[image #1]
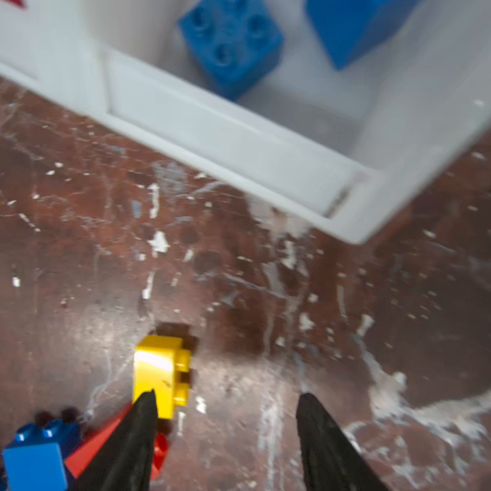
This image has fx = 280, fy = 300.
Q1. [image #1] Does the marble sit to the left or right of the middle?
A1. left

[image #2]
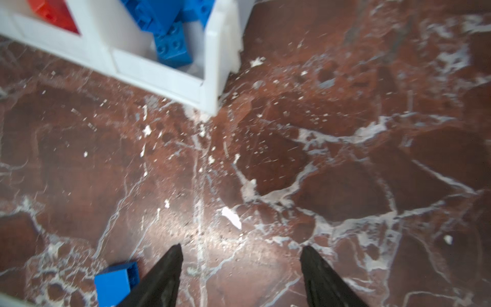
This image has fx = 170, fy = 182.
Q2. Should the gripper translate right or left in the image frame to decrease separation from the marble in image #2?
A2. right

